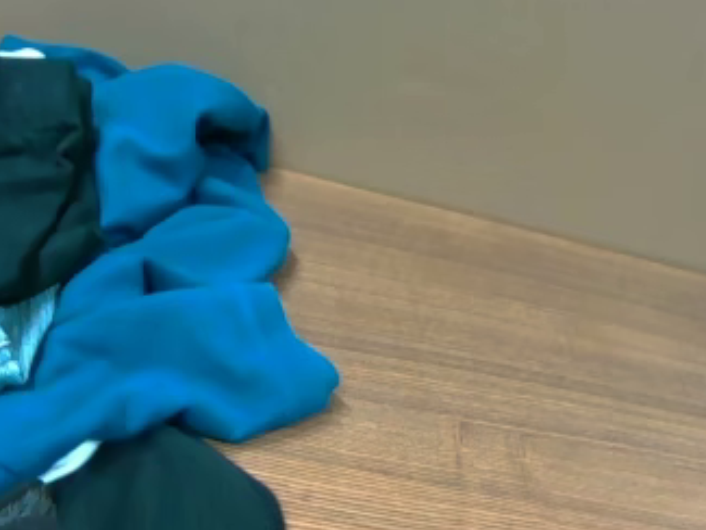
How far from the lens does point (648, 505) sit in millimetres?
362

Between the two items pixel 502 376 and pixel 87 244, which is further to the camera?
pixel 502 376

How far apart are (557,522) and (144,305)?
0.745 ft

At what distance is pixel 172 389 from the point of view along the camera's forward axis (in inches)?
12.70

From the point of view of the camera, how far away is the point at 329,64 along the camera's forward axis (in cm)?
56.9

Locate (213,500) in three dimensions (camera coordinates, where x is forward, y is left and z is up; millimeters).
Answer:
(284, 54, -94)

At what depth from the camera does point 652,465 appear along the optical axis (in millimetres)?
389

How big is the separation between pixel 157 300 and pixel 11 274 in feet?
0.216

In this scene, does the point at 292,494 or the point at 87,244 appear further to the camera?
the point at 87,244

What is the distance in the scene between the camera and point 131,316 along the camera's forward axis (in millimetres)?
344

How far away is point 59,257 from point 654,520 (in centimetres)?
32.7

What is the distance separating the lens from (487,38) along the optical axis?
0.546 meters

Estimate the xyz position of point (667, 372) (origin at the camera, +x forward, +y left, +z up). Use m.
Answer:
(0.482, -0.223, -0.076)

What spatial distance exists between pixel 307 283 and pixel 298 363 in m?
0.114

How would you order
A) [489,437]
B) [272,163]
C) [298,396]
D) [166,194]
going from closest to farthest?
[298,396] < [489,437] < [166,194] < [272,163]

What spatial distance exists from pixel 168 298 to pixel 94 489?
0.358 ft

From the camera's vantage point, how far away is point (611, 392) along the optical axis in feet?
1.457

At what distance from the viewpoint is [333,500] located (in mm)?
320

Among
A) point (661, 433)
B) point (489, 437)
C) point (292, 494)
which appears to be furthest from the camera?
point (661, 433)

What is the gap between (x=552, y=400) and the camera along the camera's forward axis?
421 mm

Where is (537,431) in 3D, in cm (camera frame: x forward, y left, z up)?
(39.3, -10.5, -9.4)

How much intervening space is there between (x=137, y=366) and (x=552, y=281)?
0.344 metres

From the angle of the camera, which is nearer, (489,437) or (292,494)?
(292,494)
